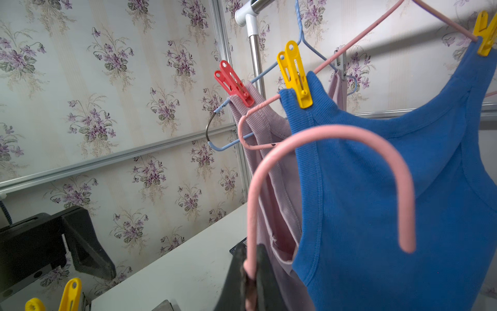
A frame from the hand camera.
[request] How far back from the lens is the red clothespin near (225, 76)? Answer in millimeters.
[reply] 204 millimeters, roughly.
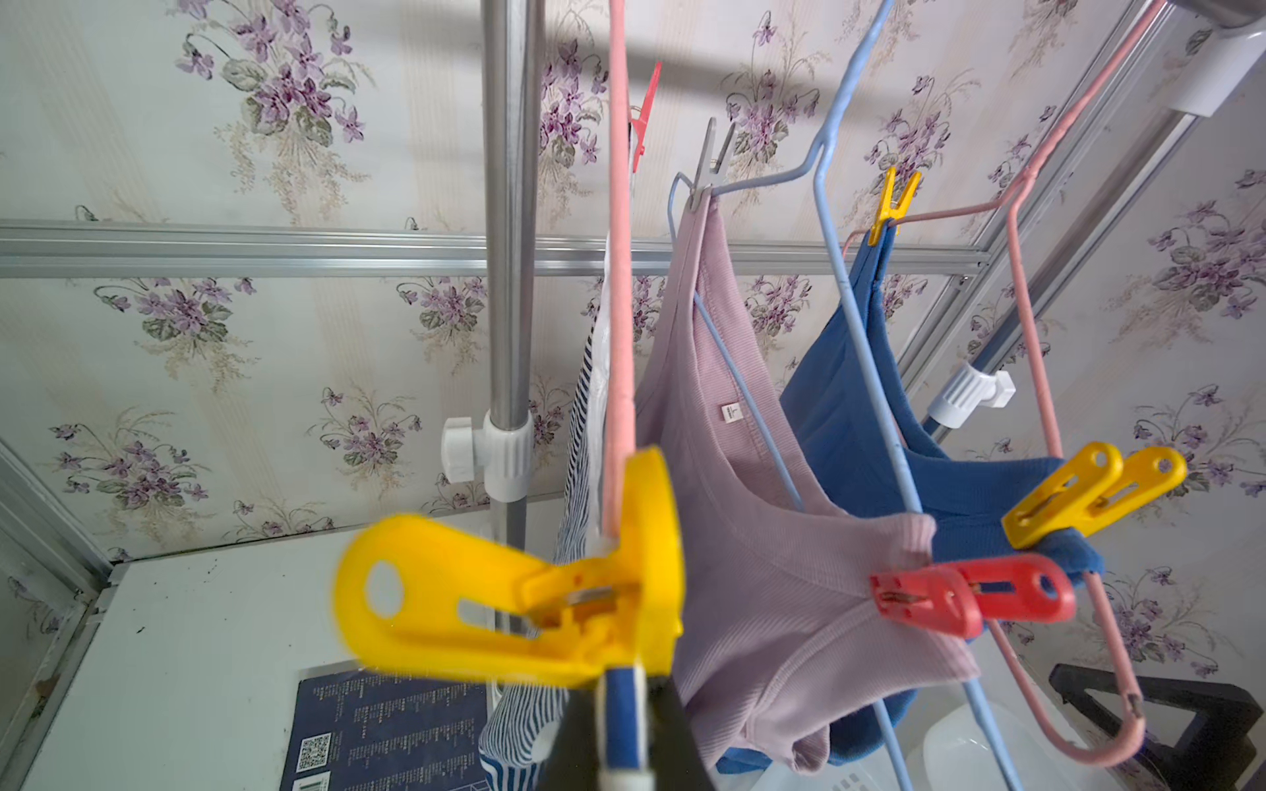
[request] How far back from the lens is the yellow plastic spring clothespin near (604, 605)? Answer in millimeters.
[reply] 71 millimeters, roughly.
